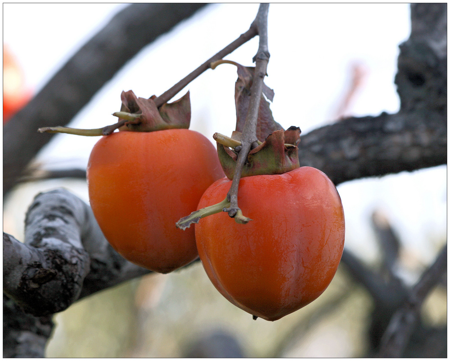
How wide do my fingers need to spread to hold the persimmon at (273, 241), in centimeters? 7 centimeters
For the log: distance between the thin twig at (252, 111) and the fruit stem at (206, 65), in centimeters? 6 centimeters
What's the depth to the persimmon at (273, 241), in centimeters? 27 centimeters
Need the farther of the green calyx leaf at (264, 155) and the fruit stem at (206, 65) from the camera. The fruit stem
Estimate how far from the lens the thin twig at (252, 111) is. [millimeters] 294 millimeters
